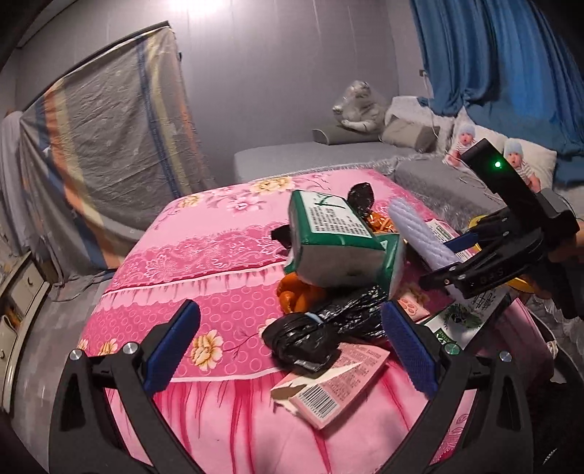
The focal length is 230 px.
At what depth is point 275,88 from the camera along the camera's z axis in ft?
5.60

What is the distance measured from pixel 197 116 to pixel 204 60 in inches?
21.19

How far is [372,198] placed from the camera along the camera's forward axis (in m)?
0.39

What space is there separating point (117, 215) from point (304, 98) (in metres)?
1.88

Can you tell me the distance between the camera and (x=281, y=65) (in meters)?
1.60

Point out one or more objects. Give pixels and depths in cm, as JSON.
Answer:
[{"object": "torn pink box", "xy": [336, 390], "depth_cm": 14.8}, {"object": "black plastic bag", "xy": [314, 328], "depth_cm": 18.9}]

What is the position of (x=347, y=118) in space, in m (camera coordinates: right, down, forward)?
(0.505, -1.090, 1.818)

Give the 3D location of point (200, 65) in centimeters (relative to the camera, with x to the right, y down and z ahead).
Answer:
(-79.1, -146.8, 138.2)

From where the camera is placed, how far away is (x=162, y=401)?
0.539 ft

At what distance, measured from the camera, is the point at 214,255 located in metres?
0.40

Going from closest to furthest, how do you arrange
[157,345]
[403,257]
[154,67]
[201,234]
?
1. [157,345]
2. [403,257]
3. [201,234]
4. [154,67]

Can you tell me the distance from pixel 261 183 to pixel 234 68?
1588 mm

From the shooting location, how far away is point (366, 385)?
0.16 m

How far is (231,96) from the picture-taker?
1632 millimetres

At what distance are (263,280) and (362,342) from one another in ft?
0.58

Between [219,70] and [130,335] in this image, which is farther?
[219,70]

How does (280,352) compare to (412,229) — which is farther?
(412,229)

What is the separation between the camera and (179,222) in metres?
0.53
